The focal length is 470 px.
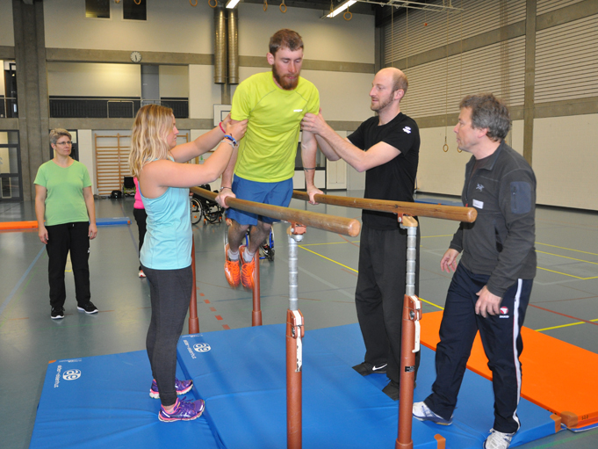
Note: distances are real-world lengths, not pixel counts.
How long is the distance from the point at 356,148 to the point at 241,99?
0.79 m

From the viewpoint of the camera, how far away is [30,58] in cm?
1789

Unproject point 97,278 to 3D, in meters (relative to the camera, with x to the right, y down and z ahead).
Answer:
(-2.79, 0.75, 6.50)

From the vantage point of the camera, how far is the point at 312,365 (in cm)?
331

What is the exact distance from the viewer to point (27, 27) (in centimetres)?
1778

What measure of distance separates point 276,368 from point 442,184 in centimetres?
1739

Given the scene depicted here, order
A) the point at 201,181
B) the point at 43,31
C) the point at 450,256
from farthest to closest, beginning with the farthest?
the point at 43,31
the point at 450,256
the point at 201,181

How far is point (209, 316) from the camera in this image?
491cm

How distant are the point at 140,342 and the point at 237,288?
1940mm

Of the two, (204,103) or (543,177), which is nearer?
(543,177)

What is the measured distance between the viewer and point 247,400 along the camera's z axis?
9.01 ft

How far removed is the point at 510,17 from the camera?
15496mm

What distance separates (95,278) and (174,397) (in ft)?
14.5

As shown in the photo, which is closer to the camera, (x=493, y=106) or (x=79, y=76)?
(x=493, y=106)

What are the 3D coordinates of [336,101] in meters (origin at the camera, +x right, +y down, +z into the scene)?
(1.70, -5.54, 21.30)

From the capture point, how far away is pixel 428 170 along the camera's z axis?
2007 centimetres

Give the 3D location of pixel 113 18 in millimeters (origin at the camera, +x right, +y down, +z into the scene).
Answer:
(-7225, -8044, 18338)

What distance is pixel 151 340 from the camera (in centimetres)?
264

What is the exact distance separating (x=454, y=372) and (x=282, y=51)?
2.14m

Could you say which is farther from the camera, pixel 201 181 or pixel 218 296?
pixel 218 296

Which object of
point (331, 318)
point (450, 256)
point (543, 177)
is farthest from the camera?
point (543, 177)

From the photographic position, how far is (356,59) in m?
21.6

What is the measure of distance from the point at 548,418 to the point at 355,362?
1.23m
